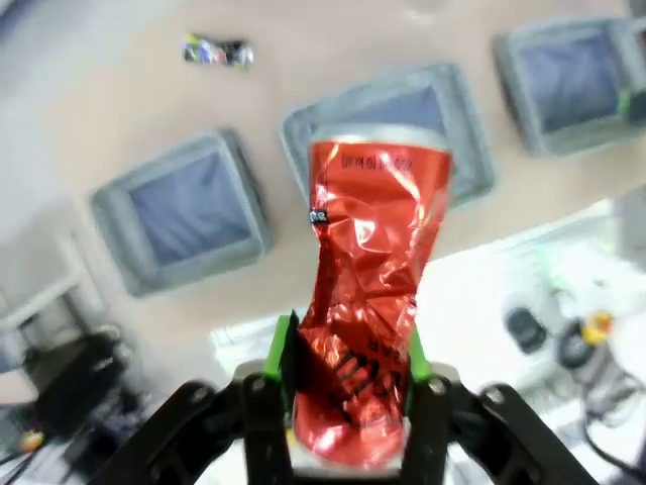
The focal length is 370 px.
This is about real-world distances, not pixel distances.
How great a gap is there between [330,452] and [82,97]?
2.445ft

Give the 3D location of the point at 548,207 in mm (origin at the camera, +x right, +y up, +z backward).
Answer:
(405, 73, -587)

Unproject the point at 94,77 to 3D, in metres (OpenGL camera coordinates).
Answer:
(-0.445, 0.325, -0.548)

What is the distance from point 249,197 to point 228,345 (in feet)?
1.62

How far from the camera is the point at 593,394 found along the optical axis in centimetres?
79.2

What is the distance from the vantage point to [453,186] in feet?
1.89

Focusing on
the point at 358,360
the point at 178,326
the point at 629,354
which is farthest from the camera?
the point at 178,326

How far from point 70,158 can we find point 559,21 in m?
0.93

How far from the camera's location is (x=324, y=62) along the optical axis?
21.00 inches

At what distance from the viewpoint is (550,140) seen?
1.763 feet

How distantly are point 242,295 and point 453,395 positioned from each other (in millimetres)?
603

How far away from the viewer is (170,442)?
0.09 m

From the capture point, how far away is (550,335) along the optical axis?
0.83 metres

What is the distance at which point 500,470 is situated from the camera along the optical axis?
0.288 ft

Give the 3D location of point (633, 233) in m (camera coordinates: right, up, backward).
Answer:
(1.593, 0.071, -1.432)

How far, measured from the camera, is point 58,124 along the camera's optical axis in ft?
1.90

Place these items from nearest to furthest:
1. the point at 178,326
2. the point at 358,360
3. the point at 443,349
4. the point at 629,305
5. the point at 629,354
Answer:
the point at 358,360
the point at 629,354
the point at 629,305
the point at 178,326
the point at 443,349

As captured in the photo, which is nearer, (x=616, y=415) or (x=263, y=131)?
(x=263, y=131)

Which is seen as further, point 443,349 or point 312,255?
point 443,349

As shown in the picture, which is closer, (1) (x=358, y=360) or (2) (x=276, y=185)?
(1) (x=358, y=360)

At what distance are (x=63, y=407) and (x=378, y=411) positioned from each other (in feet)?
5.22

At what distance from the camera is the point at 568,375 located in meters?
0.85

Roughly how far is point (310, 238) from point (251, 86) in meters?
0.28
